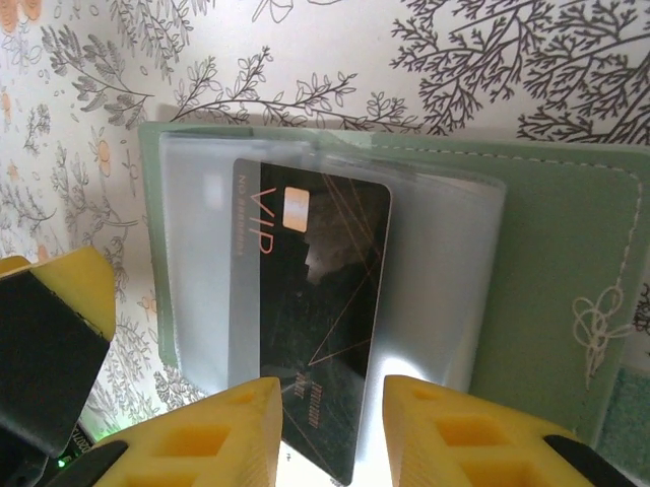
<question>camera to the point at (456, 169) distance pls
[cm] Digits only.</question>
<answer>9</answer>
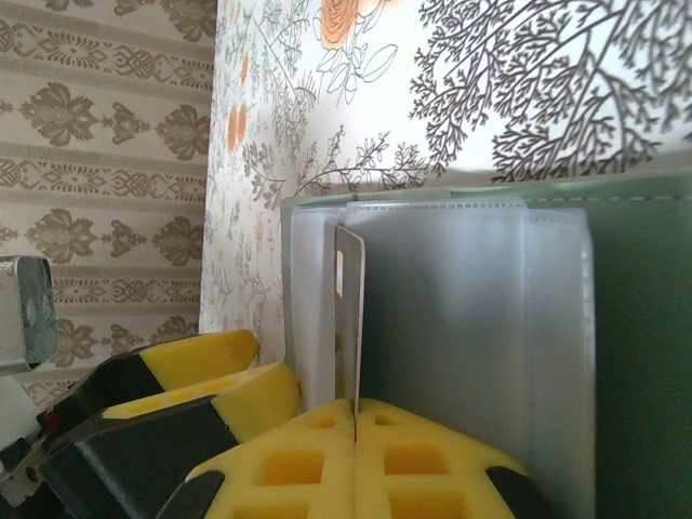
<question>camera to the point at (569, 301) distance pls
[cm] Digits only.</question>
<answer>6</answer>
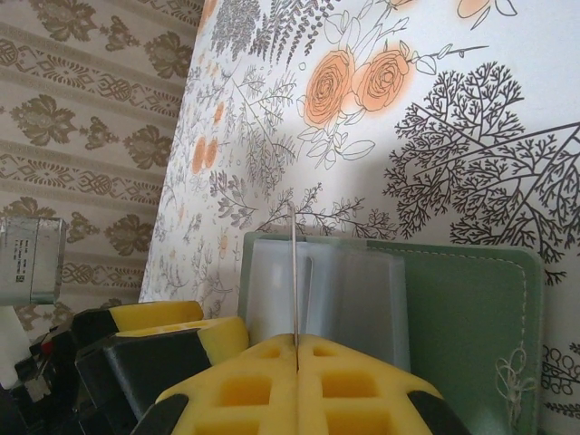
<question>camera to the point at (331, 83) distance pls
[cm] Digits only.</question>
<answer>18</answer>
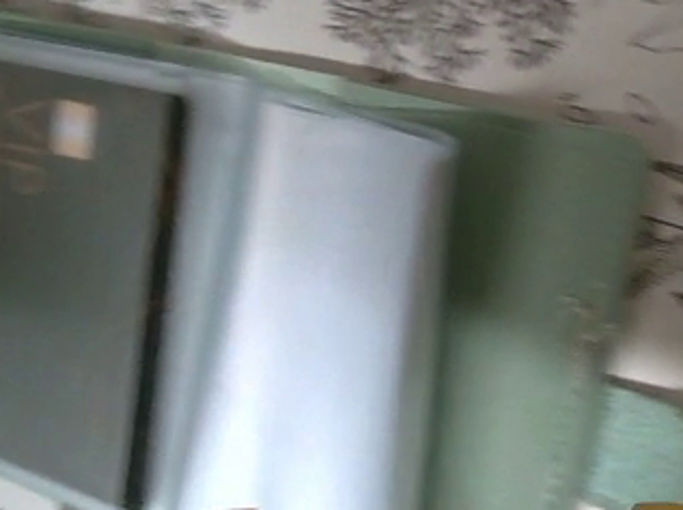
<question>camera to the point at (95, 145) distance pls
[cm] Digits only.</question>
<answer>17</answer>
